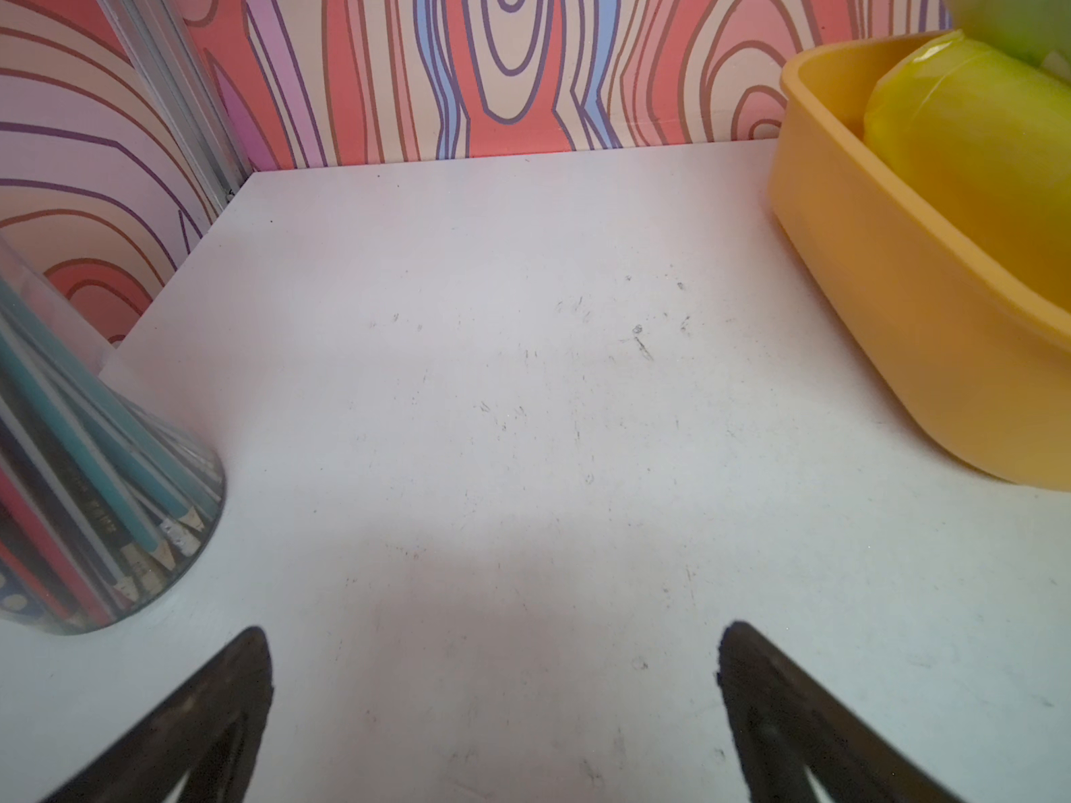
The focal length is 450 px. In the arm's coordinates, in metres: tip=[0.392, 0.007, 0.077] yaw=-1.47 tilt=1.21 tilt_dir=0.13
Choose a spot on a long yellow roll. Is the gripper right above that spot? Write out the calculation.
Long yellow roll: at (1007, 147)
Where the gripper would land: (505, 714)
Gap right in the picture ≈ 0.182 m
Gap up in the picture ≈ 0.137 m
Picture right, in the arm's axes = (cos(yaw), sin(yaw)) = (cos(-1.47), sin(-1.47)) = (0.101, -0.995)
Picture up, in the arm's axes = (-sin(yaw), cos(yaw)) = (0.995, 0.101)
Move = gap right × picture right + gap up × picture up = 0.182 × (0.101, -0.995) + 0.137 × (0.995, 0.101) = (0.155, -0.167) m
Target = tip + move = (0.392, 0.007) + (0.155, -0.167) = (0.547, -0.160) m
Distance to move = √(0.155² + (-0.167)²) = 0.228 m
Lined up (within 0.02 m)? 0.228 ≥ 0.02, so no
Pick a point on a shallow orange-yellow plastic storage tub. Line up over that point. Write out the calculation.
Shallow orange-yellow plastic storage tub: at (1016, 380)
Where the gripper would land: (505, 714)
Gap right in the picture ≈ 0.163 m
Gap up in the picture ≈ 0.070 m
Picture right, in the arm's axes = (cos(yaw), sin(yaw)) = (cos(-1.47), sin(-1.47)) = (0.101, -0.995)
Picture up, in the arm's axes = (-sin(yaw), cos(yaw)) = (0.995, 0.101)
Move = gap right × picture right + gap up × picture up = 0.163 × (0.101, -0.995) + 0.070 × (0.995, 0.101) = (0.086, -0.155) m
Target = tip + move = (0.392, 0.007) + (0.086, -0.155) = (0.478, -0.148) m
Distance to move = √(0.086² + (-0.155)²) = 0.177 m
Lined up to begin with (within 0.02 m)? 0.177 ≥ 0.02, so no
